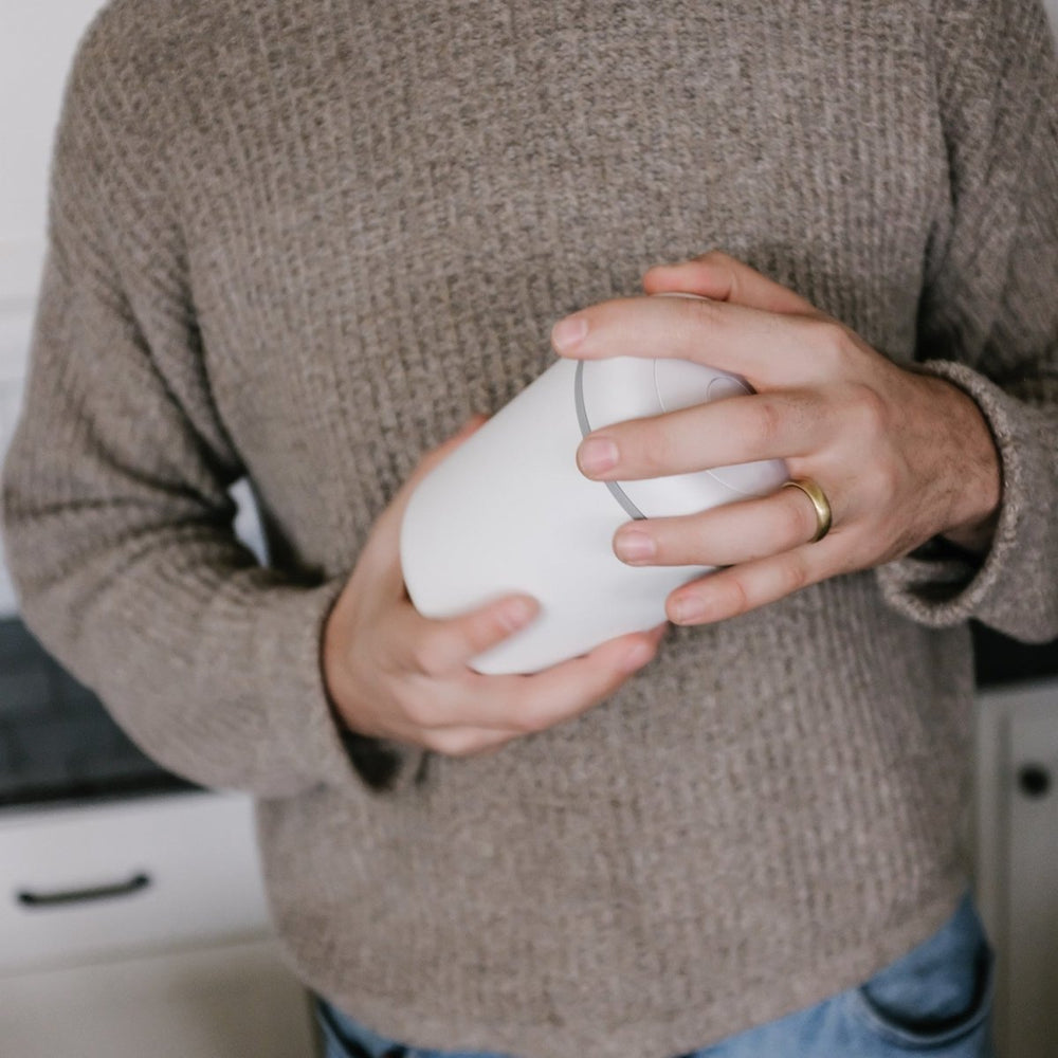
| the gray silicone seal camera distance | 22.7in |
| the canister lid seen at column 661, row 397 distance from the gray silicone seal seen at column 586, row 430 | 1.1in |
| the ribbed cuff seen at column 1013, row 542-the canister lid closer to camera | the canister lid |
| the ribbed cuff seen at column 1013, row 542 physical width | 4.0in |
